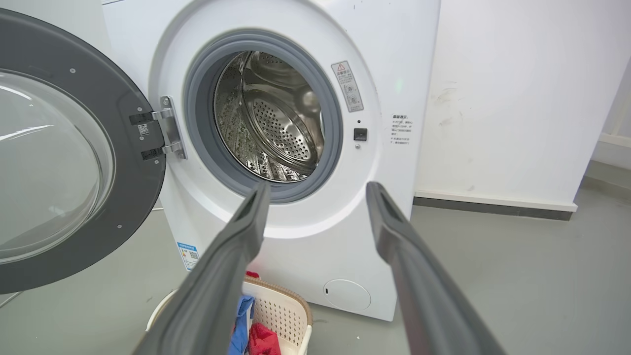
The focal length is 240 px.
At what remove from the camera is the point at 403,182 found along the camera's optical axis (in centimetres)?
41.5

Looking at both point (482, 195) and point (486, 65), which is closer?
point (486, 65)

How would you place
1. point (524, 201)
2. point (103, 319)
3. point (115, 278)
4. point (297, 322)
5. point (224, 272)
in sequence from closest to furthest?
1. point (224, 272)
2. point (297, 322)
3. point (103, 319)
4. point (115, 278)
5. point (524, 201)

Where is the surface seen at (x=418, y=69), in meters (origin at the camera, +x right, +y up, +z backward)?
(0.148, 0.146, -0.339)

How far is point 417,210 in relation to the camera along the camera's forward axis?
1027 mm

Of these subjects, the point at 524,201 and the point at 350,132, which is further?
the point at 524,201

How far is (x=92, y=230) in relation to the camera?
46.7cm

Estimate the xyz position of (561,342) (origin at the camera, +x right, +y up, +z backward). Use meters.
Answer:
(0.575, -0.393, -0.520)

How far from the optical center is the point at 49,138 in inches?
15.00

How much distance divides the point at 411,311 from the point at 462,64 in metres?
0.97

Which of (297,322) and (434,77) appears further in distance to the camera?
(434,77)

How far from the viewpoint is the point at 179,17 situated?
425mm

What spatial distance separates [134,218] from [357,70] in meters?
0.54

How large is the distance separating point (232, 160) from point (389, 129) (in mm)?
398

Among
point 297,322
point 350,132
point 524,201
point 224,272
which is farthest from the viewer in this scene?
point 524,201

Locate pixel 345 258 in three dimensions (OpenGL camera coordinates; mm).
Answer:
(70, -184, -530)

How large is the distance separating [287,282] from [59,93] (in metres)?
0.59

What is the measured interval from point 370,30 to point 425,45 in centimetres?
7.7

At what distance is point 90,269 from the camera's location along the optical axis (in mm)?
816

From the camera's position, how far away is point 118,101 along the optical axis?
1.462 ft

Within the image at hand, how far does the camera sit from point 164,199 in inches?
24.80

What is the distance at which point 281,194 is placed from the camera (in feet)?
1.75

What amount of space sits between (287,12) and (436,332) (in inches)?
17.20
